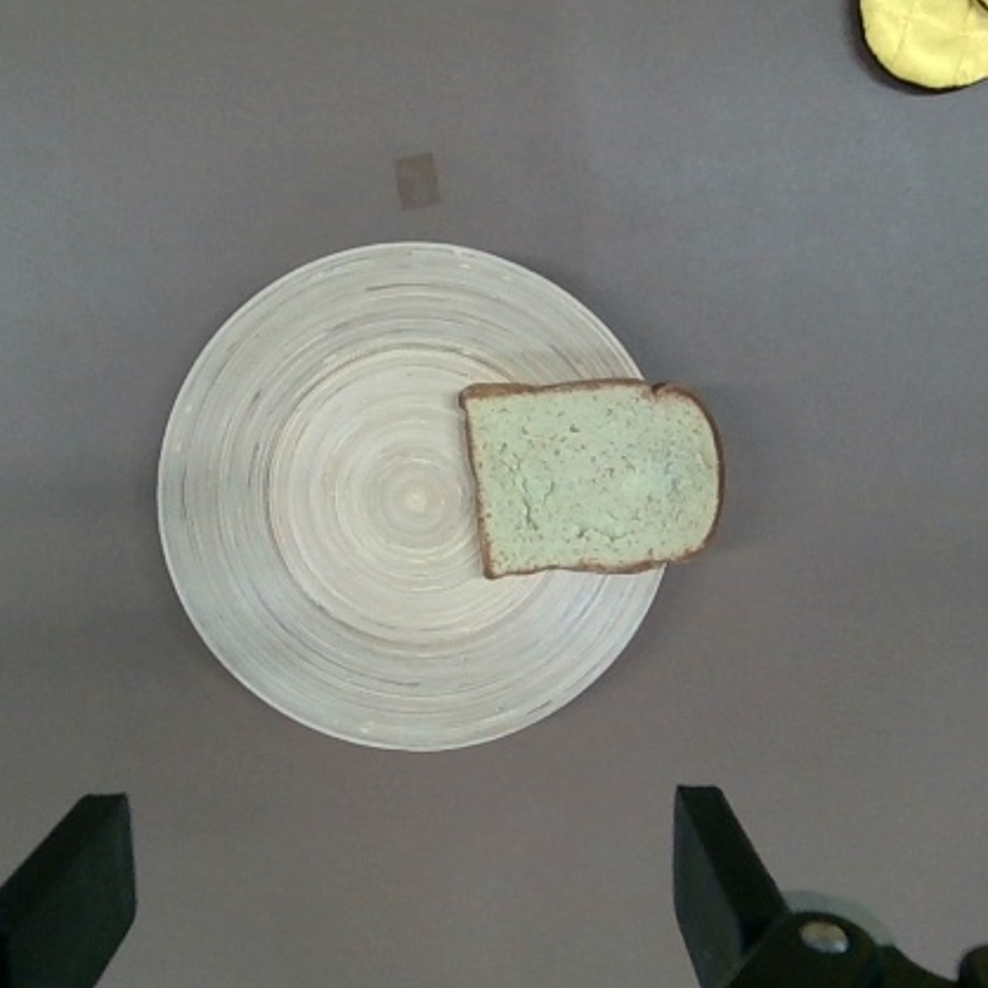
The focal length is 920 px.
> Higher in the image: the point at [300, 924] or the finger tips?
The finger tips.
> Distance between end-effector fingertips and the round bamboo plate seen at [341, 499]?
Around 40.4 centimeters.
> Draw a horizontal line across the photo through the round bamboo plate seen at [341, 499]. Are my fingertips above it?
No.
